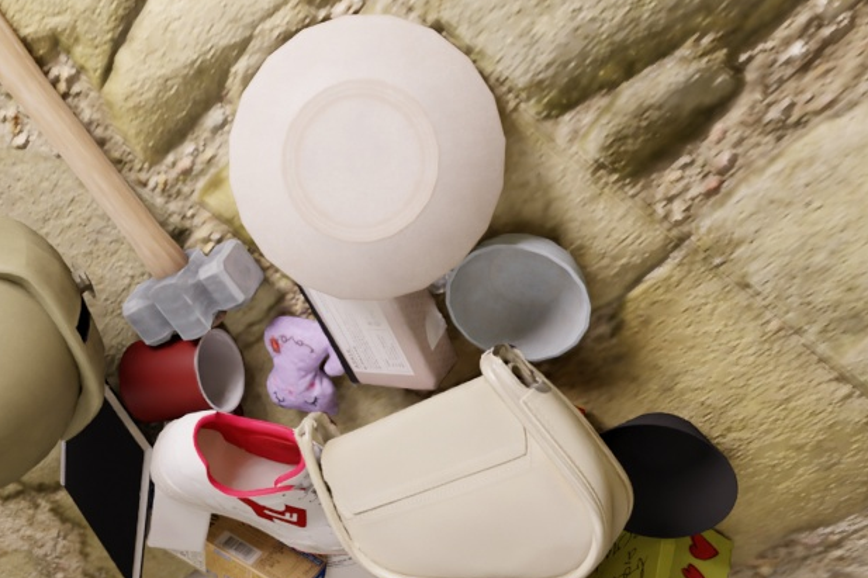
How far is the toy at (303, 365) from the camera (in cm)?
108.1
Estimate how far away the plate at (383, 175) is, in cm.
86.6
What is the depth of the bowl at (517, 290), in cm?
94.9
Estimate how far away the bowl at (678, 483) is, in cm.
101.4
